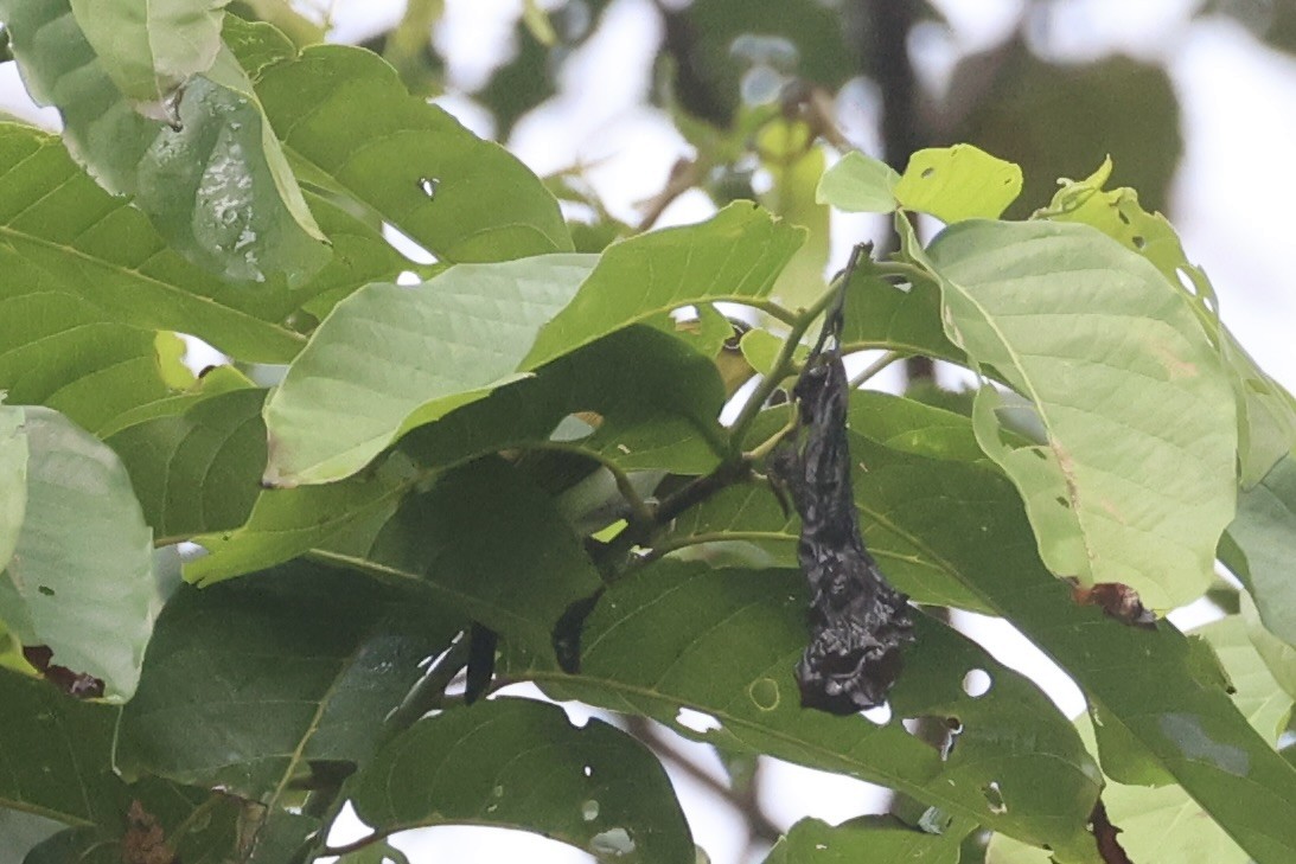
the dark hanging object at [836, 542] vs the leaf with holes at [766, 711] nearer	dark hanging object
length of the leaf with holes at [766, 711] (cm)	15.9
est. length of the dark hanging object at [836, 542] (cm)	11.4
